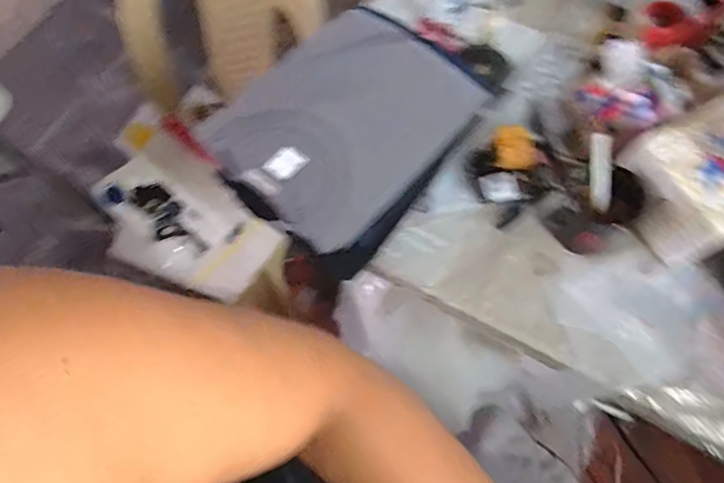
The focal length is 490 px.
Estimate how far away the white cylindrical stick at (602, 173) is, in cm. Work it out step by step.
Edge pixels: (600, 132), (600, 214)
Real span ~ 9.9 cm
Apparent span = 214 - 132 = 82 px
Depth = focal length * real span / apparent span = 490 * 9.9 / 82 = 59.2 cm
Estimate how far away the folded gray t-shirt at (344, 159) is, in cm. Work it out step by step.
Edge pixels: (444, 55), (283, 227)
Real span ~ 27.9 cm
Apparent span = sqrt((444 - 283)**2 + (227 - 55)**2) = 236 px
Depth = focal length * real span / apparent span = 490 * 27.9 / 236 = 57.9 cm
